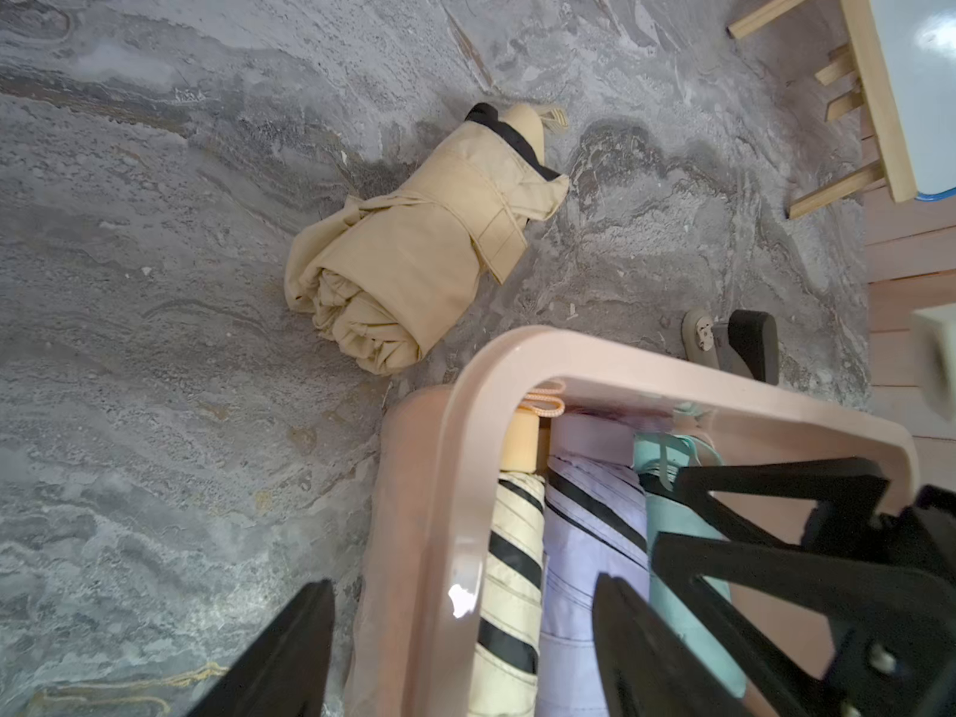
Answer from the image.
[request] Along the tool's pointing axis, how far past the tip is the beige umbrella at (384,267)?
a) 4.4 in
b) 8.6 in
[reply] a)
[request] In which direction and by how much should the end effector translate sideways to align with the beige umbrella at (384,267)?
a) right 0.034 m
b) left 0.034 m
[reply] b)
